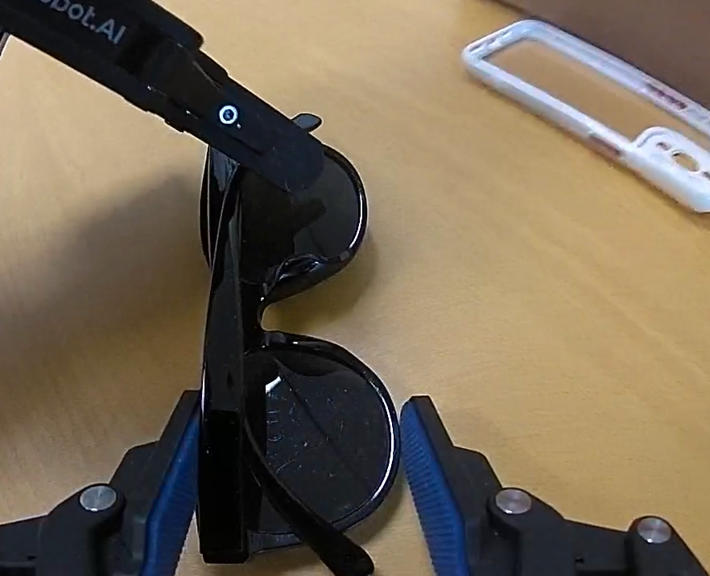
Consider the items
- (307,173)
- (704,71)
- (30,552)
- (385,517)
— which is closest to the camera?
(30,552)

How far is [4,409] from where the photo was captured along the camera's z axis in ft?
0.491

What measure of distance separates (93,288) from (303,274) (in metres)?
0.090

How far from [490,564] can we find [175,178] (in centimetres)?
20.1

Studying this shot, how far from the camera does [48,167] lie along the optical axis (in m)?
0.226

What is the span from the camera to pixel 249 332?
0.135m

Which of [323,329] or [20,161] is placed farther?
[20,161]

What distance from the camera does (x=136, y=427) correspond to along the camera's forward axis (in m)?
0.146

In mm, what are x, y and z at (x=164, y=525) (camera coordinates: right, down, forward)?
(-31, 41, 73)

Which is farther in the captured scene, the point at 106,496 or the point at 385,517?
the point at 385,517

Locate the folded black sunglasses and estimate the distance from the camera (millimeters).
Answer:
(293, 358), 138 millimeters

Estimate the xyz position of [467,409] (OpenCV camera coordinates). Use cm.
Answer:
(3.5, 3.8, 14.8)

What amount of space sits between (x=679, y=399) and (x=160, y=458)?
0.162 metres

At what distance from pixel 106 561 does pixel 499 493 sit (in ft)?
0.219

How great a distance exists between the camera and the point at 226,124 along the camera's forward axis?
0.417ft

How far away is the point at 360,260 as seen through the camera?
18.2 centimetres

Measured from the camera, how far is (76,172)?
8.70 inches

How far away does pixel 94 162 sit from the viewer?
8.84 inches
